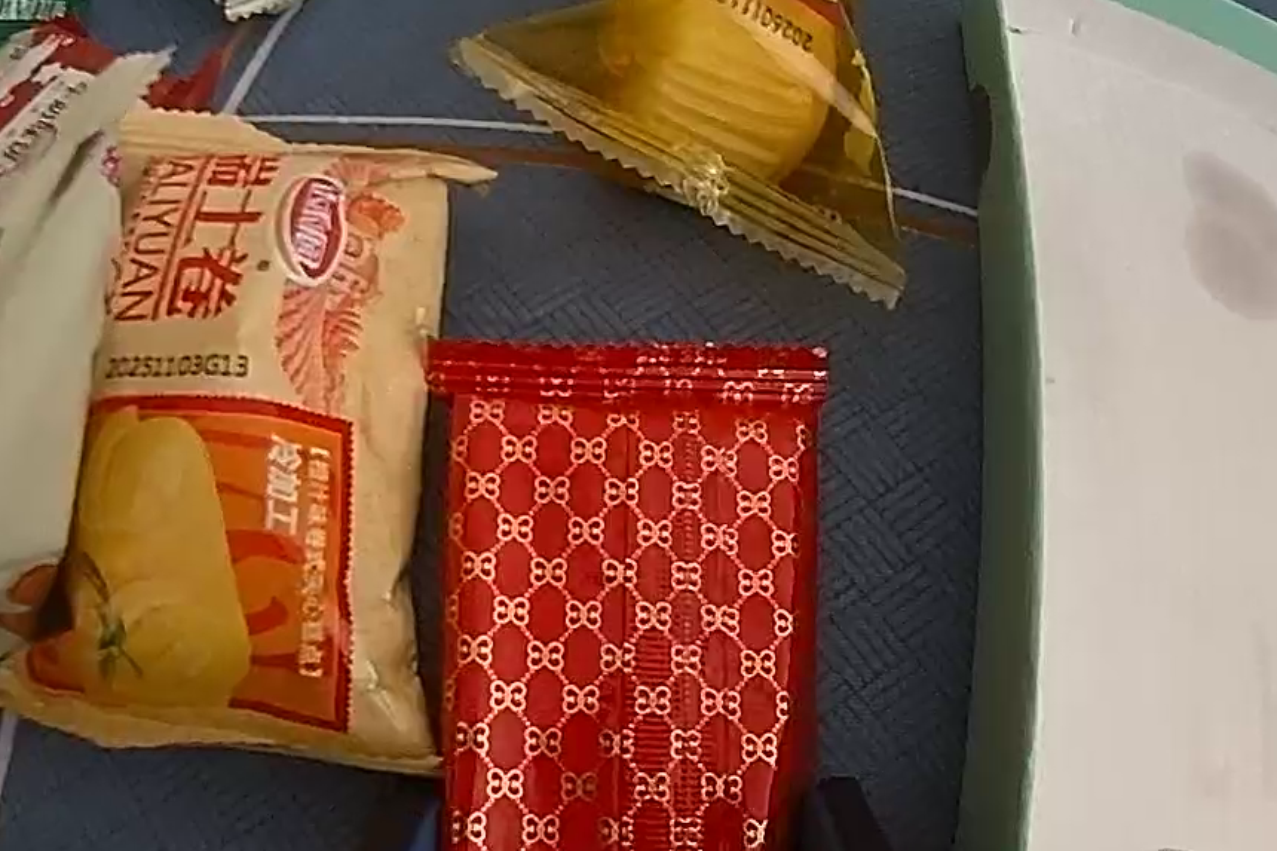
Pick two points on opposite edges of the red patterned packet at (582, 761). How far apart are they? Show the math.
Actual size ≈ 4.7 cm
Edges: (444, 760), (809, 763)
Size in pixels = √((809 − 444)² + (763 − 760)²) = 365 px
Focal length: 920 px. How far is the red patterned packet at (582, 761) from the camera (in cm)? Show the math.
Depth = focal length × actual size ÷ size in pixels = 920 × 4.7 ÷ 365 = 11.8 cm
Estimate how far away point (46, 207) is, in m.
0.08
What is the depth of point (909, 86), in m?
0.17
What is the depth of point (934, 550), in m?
0.14
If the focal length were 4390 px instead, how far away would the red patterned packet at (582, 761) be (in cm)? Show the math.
Depth = focal length × actual size ÷ size in pixels = 4390 × 4.7 ÷ 365 = 56.5 cm
